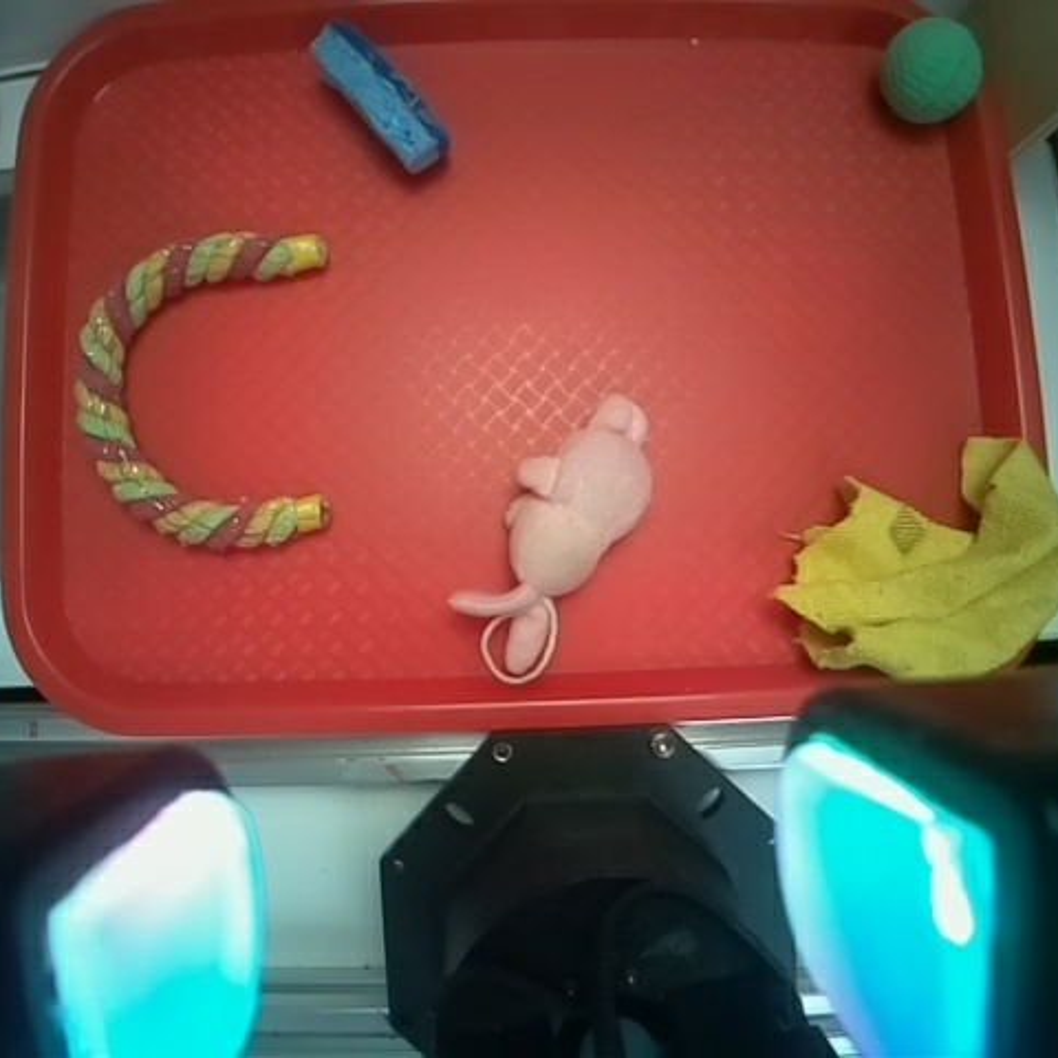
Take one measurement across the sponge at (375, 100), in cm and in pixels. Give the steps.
True span ≈ 2.2 cm
Opposite edges: (358, 116), (402, 76)
Span in the image = √((402 − 358)² + (116 − 76)²) = 59 px
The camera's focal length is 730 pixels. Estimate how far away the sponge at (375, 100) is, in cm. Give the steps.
Depth = focal length × true span ÷ span in the image = 730 × 2.2 ÷ 59 = 27.2 cm
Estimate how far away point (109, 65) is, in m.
0.287
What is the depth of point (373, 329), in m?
0.286
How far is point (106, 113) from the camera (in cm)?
28.9
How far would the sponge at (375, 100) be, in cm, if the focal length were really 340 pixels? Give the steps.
Depth = focal length × true span ÷ span in the image = 340 × 2.2 ÷ 59 = 12.7 cm
